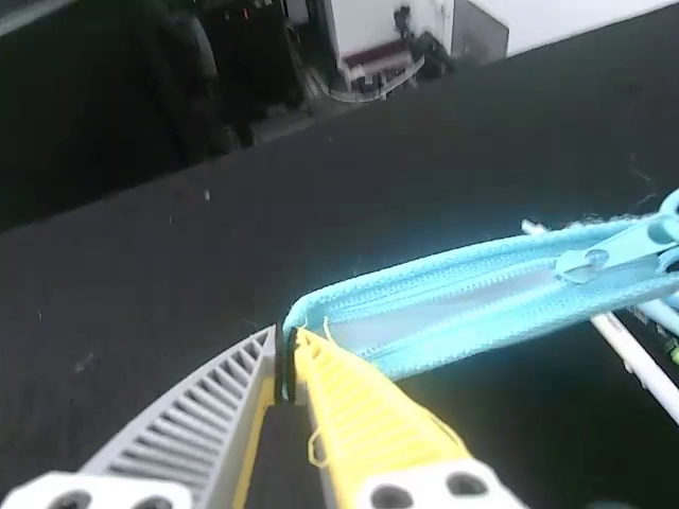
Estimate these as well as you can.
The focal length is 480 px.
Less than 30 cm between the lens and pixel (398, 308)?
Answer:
Yes.
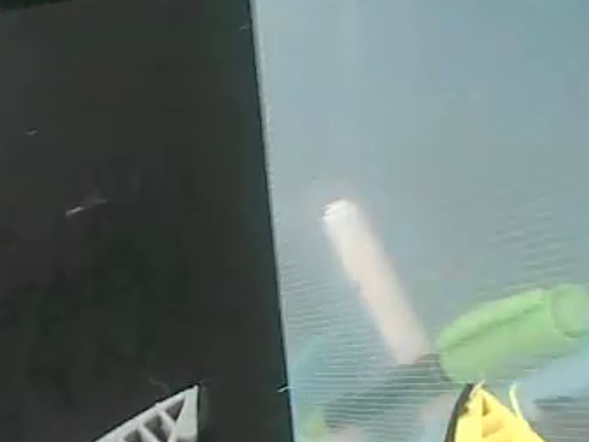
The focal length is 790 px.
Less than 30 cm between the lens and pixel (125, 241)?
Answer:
No.
